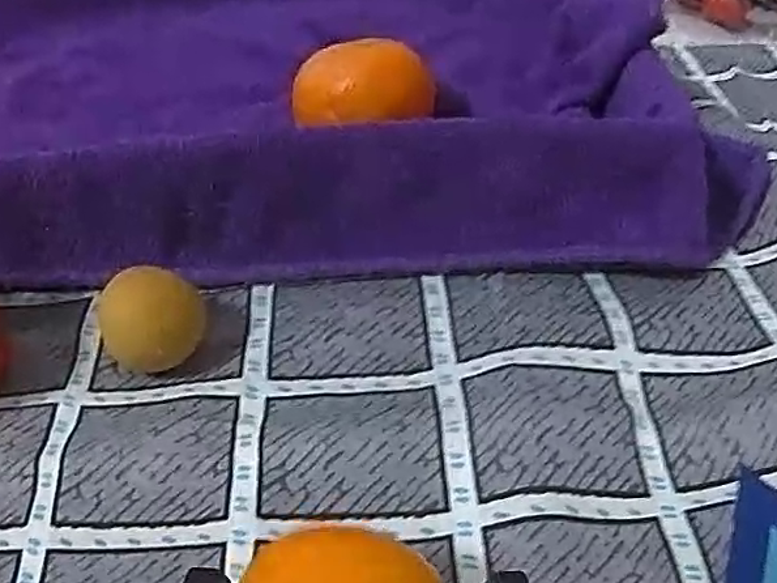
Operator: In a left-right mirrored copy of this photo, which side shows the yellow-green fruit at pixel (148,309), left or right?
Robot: Right
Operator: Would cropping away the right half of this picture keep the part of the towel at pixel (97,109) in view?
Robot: Yes
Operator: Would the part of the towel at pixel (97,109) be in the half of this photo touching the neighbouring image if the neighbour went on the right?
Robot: No
